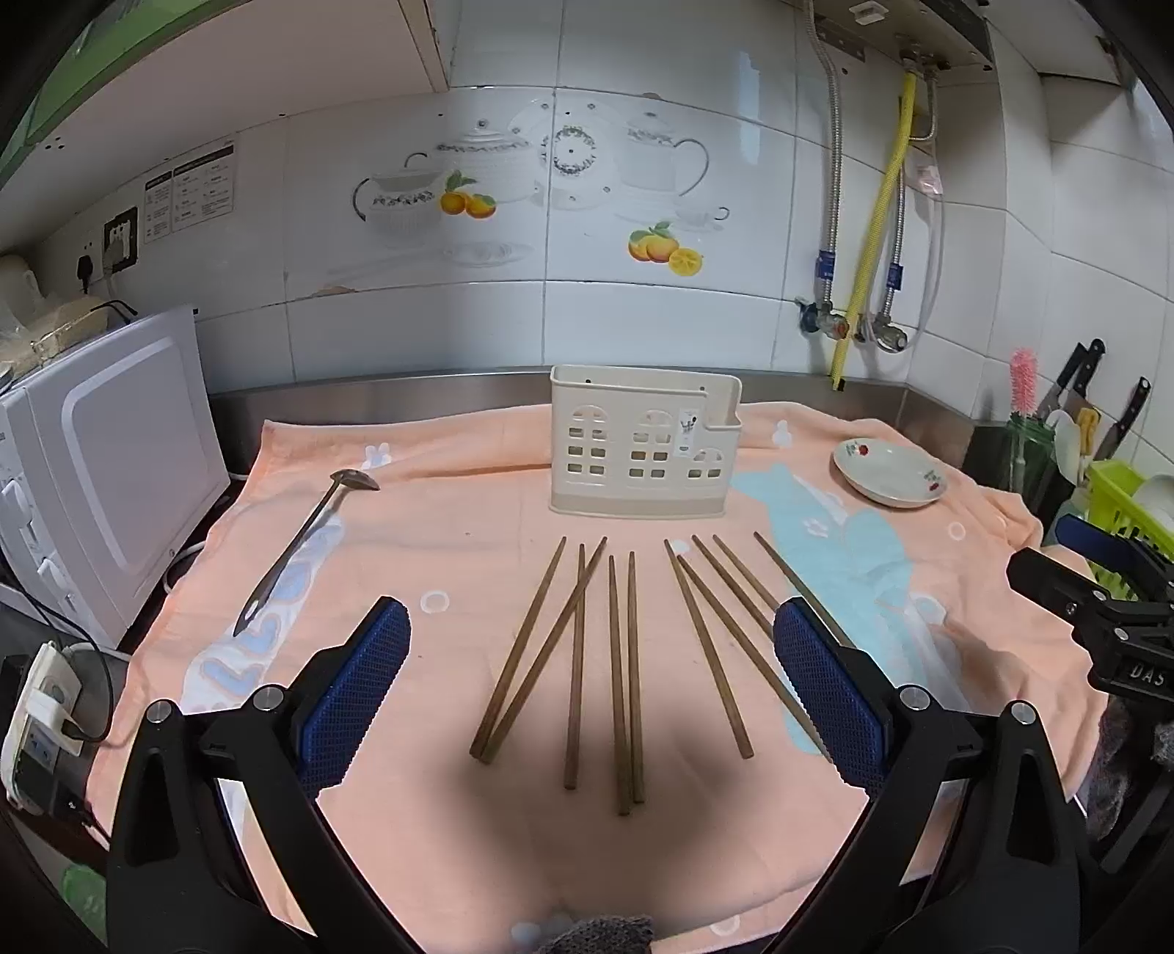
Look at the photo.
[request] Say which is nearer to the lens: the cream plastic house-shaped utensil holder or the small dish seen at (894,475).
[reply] The cream plastic house-shaped utensil holder.
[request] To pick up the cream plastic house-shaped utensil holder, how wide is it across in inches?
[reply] 7.4 inches.
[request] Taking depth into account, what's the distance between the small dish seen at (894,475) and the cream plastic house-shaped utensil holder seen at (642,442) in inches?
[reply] 17.0 inches.
